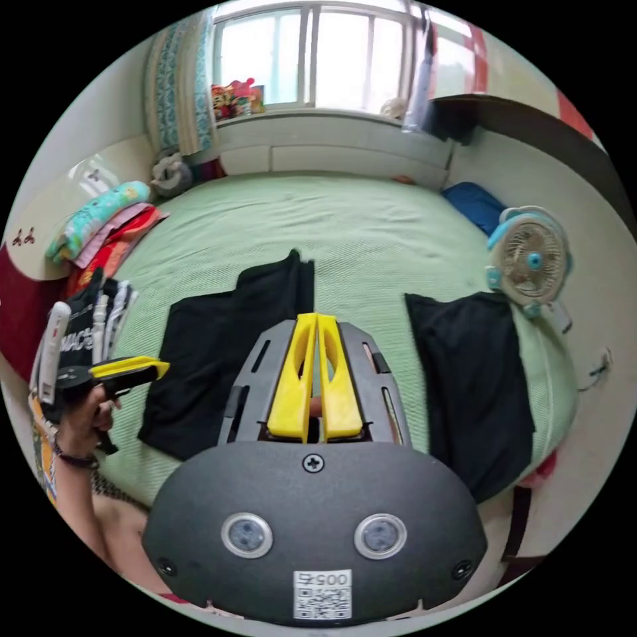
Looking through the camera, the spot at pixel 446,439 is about 22.1 cm away.
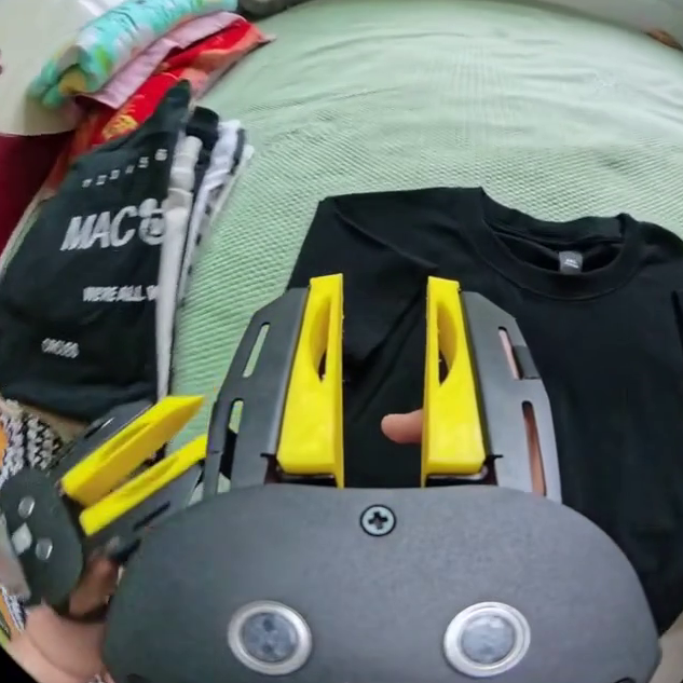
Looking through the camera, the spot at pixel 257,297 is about 33.1 cm away.
